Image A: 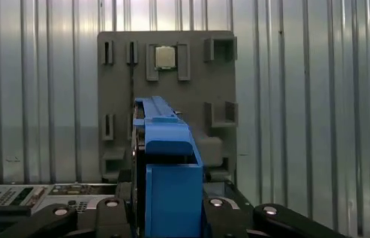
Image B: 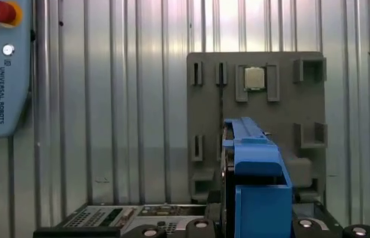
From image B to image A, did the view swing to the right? yes
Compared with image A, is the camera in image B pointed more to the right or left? left
